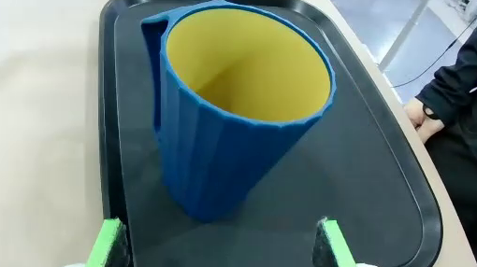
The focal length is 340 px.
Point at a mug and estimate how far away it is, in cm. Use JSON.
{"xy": [237, 117], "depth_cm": 12.6}
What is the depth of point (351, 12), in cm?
232.7
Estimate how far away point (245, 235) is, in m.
0.218
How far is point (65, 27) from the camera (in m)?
0.304
